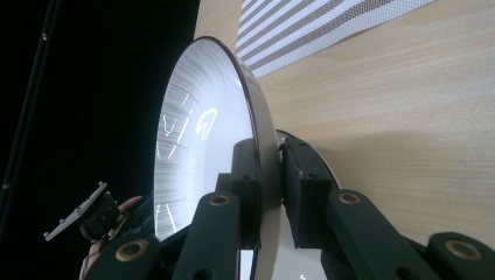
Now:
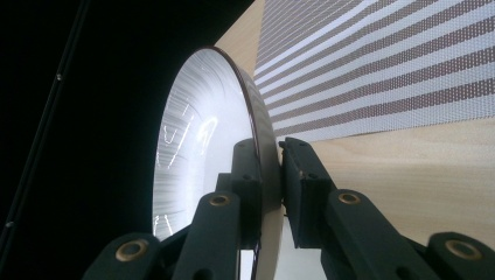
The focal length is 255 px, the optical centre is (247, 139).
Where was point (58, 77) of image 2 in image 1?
[44, 37]
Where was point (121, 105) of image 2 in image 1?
[113, 69]
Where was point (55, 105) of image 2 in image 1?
[43, 67]
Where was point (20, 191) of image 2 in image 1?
[14, 155]
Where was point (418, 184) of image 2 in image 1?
[409, 74]
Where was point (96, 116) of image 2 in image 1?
[87, 79]
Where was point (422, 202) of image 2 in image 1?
[412, 92]
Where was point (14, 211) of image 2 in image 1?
[10, 174]
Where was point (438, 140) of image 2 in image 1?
[434, 19]
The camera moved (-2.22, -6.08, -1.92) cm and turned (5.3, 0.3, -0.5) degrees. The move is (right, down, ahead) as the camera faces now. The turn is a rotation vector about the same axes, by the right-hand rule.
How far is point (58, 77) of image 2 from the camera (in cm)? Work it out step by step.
Same point in image 1: (44, 37)
Lens distortion: small
With the camera's turn undone = (44, 37) rotated by (-5.3, -0.3, 0.5) degrees = (49, 61)
Parallax in y = 61 - 77 = -16 px
Pixels from centre = 61 - 139 = -78 px
Depth = (focal length × move down - pixels from centre × move ahead) / parallax = (255 × (-6.08) - (-78) × (-1.92)) / (-16) = (-1550.4 - 149.76) / (-16) = -1700.16 / (-16) = 106.3 cm
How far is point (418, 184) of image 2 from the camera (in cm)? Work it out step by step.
Same point in image 1: (409, 74)
Lens distortion: small
With the camera's turn undone = (409, 74) rotated by (-5.3, -0.3, 0.5) degrees = (405, 100)
Parallax in y = 100 - 184 = -84 px
Pixels from centre = 100 - 139 = -39 px
Depth = (focal length × move down - pixels from centre × move ahead) / parallax = (255 × (-6.08) - (-39) × (-1.92)) / (-84) = (-1550.4 - 74.88) / (-84) = -1625.28 / (-84) = 19.3 cm
